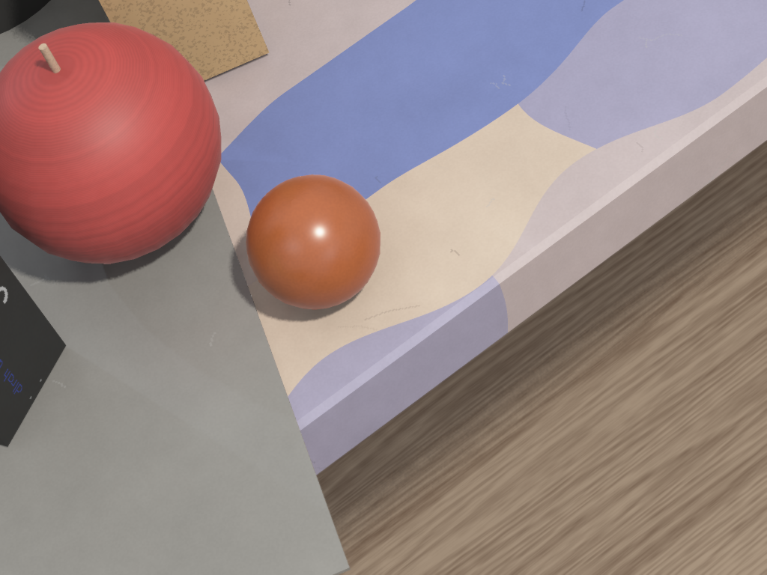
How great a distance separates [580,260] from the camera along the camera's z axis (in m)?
0.511

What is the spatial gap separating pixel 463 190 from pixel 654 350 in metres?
0.739

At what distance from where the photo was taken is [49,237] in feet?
1.617

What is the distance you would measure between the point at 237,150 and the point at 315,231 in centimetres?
8.5

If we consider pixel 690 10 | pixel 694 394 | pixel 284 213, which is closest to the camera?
pixel 284 213

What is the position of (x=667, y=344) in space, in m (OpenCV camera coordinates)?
(0.210, 0.042, 1.227)

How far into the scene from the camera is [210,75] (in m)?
0.564

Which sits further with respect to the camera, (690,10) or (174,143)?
(690,10)

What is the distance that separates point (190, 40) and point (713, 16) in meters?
0.170

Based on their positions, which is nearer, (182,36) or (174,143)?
(174,143)

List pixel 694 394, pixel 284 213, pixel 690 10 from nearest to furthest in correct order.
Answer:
pixel 284 213, pixel 690 10, pixel 694 394

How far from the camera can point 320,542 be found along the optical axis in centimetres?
45.5

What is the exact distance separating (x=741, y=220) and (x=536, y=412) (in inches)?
8.76

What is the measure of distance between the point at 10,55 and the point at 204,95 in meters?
0.125

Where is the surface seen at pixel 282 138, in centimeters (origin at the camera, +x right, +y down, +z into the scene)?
(-3.3, -4.9, 54.4)

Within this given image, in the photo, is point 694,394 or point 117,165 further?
point 694,394

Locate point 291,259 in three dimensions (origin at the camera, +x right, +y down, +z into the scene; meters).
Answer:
(-0.026, -0.008, 0.472)

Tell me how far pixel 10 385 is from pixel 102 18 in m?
0.163

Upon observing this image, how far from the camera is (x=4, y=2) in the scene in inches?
23.40

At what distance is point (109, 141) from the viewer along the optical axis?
1.564 ft

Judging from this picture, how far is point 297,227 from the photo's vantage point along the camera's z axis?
471 millimetres

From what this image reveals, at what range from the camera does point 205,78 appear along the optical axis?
1.850 feet

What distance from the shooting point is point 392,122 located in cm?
53.6
